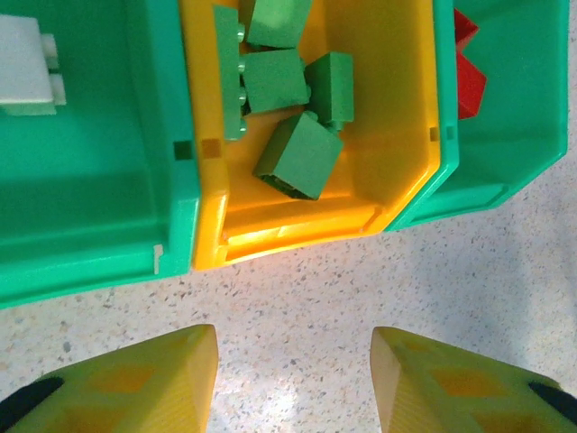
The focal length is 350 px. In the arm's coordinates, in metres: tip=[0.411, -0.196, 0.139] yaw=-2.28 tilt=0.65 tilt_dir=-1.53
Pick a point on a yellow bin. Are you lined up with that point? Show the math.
Yellow bin: pixel (397, 135)
Going straight down, the gripper lands at: (204, 276)
Gap right in the picture ≈ 0.097 m
Gap up in the picture ≈ 0.073 m
Picture right, in the arm's axes = (cos(yaw), sin(yaw)) = (cos(-2.28), sin(-2.28)) = (-0.651, -0.759)
Picture up, in the arm's axes = (-sin(yaw), cos(yaw)) = (0.759, -0.651)
Move = gap right * picture right + gap up * picture up = 0.097 * (-0.651, -0.759) + 0.073 * (0.759, -0.651) = (-0.008, -0.121) m
Goal = tip + move = (0.411, -0.196) + (-0.008, -0.121) = (0.403, -0.317) m
Length of the move = sqrt((-0.008)^2 + (-0.121)^2) = 0.121 m
Lined up (within 0.02 m)? 0.121 >= 0.02, so no
